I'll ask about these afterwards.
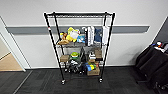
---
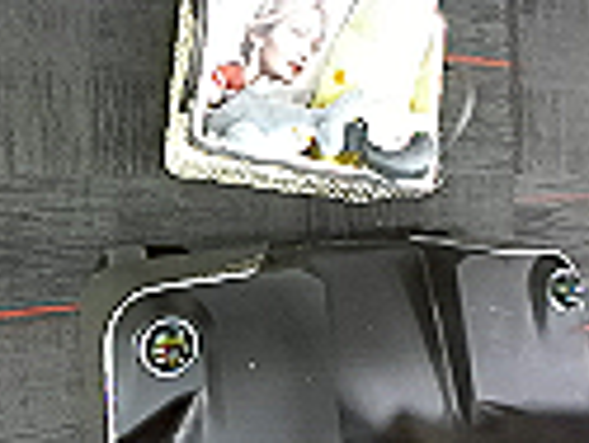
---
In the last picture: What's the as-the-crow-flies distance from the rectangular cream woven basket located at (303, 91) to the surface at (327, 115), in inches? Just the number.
3.9

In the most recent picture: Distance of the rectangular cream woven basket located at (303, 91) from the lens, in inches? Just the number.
25.1

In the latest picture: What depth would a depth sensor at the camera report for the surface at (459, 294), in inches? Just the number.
21.3

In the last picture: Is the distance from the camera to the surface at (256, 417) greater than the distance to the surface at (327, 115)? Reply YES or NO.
NO

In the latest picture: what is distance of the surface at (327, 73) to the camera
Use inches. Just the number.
24.0

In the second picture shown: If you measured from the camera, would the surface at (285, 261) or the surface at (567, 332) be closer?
surface at (285, 261)

